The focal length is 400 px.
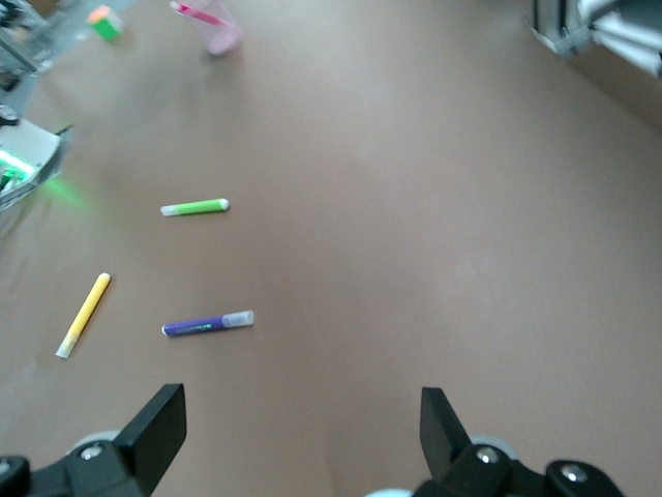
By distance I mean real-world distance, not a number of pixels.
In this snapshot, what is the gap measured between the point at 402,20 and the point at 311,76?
0.165 meters

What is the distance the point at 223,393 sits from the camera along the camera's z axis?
428 millimetres

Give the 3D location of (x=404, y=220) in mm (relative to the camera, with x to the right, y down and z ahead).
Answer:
(78, -33, 437)

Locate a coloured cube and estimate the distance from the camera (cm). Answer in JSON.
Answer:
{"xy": [101, 22], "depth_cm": 125.6}

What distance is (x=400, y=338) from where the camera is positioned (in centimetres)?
37.4

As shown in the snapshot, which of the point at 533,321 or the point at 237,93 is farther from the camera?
the point at 237,93

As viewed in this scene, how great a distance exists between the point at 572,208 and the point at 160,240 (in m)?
0.543

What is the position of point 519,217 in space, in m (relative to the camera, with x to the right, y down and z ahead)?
(0.178, -0.031, 0.382)

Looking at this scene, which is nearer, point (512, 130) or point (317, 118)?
point (512, 130)

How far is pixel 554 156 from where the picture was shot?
0.397m

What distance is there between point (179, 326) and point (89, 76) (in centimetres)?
104.1

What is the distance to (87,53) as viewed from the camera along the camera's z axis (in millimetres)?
1277

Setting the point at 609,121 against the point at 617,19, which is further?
the point at 617,19

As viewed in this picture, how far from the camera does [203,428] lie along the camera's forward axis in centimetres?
41.8

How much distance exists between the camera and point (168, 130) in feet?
2.545

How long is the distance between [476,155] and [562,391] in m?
0.252

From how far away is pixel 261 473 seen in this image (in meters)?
0.368

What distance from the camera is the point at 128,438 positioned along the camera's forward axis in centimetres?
11.4
